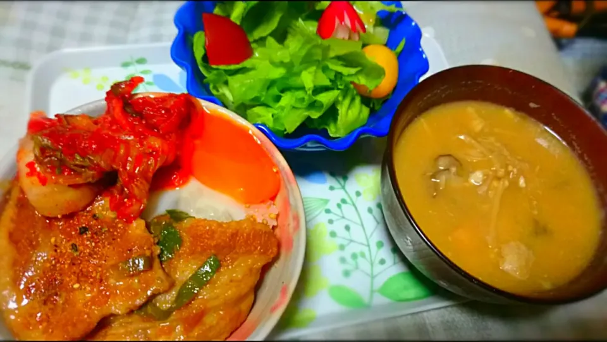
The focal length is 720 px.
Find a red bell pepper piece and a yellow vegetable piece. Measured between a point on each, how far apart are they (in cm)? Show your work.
Red bell pepper piece: pixel (225, 40), depth ≈ 37.9 cm
Yellow vegetable piece: pixel (388, 68), depth ≈ 38.2 cm
Offset in the image plane ≈ 8.8 cm
Depth offset = 38.2 − 37.9 = 0.3 cm
Straight-line distance = √(offset in the image plane² + depth offset²) = √(8.8² + 0.3²) = 8.8 cm
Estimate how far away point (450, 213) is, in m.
0.34
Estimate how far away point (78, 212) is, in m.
0.32
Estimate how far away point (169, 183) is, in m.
0.35
